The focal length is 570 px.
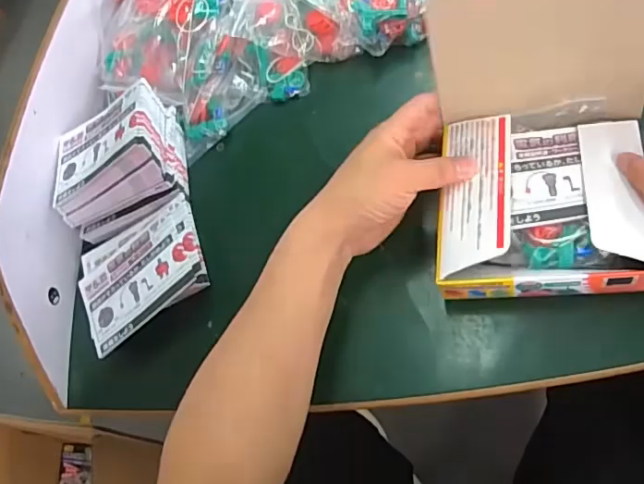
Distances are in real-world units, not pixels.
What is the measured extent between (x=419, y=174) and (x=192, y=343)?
28.5 cm

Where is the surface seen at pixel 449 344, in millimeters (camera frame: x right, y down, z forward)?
(98, 81, 435)

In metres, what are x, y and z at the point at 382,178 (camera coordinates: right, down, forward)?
(0.044, -0.046, 0.415)

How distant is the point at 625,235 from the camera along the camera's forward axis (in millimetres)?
370

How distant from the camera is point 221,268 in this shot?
1.796ft

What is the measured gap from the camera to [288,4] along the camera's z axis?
58.9cm

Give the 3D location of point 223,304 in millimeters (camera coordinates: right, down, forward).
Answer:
(-98, 60, 548)

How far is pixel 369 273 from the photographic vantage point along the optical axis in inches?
19.57

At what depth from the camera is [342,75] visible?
1.936 feet

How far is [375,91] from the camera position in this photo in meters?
0.58

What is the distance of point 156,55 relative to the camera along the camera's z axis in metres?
0.60

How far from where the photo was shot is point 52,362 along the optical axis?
526 millimetres

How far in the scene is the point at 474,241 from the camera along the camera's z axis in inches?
15.83

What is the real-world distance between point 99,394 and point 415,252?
1.159 ft
